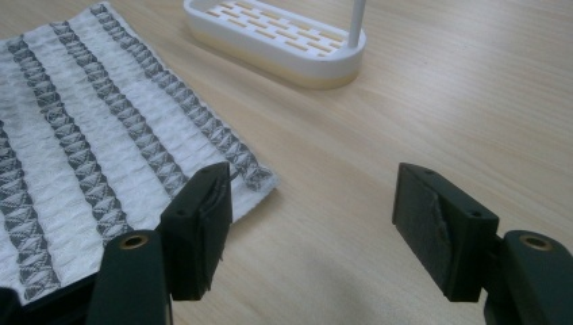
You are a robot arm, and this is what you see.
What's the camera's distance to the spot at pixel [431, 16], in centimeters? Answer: 28.0 cm
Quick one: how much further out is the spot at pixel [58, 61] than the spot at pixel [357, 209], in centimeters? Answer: 7.1 cm
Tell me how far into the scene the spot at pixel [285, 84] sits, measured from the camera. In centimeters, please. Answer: 22.3 cm
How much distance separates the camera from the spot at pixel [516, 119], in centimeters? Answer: 19.8 cm
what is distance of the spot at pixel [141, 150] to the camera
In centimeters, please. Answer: 17.8 cm
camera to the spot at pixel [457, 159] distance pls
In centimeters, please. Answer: 17.9 cm
